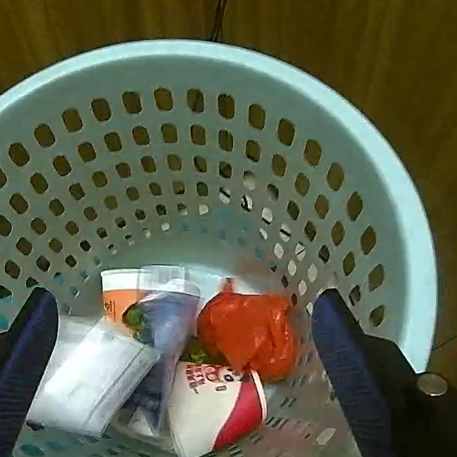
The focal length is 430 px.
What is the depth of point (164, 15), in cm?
52.9
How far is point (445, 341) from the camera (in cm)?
51.5
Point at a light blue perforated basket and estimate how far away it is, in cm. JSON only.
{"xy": [161, 127], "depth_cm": 29.3}
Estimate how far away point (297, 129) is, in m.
0.240
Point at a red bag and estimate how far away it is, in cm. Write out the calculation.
Position in the image: (250, 332)
Edge pixels: (196, 318), (299, 345)
Apparent size = √((299 - 196)² + (345 - 318)²) = 106 px
Physical size ≈ 8.7 cm
Depth = focal length · physical size / apparent size = 430 · 8.7 / 106 = 35.3 cm
